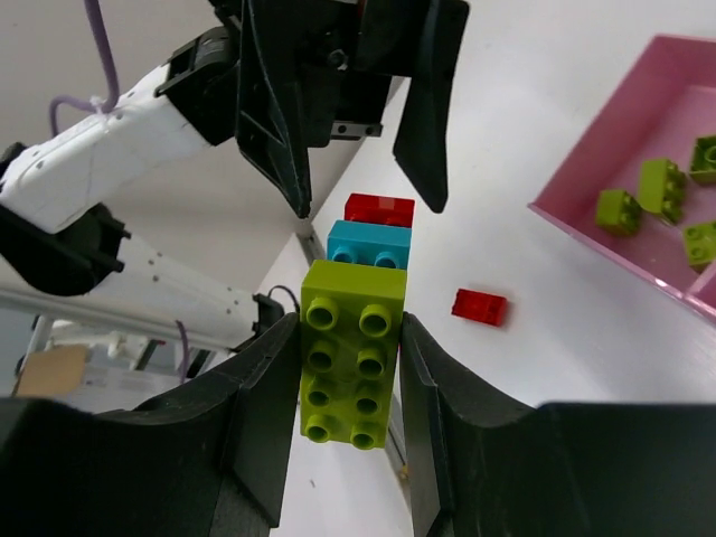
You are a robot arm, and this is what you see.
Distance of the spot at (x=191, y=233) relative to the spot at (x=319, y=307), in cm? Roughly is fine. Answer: 77 centimeters.
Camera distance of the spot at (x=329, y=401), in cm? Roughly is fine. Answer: 14 centimeters.
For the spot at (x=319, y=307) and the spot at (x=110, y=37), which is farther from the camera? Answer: The spot at (x=110, y=37).
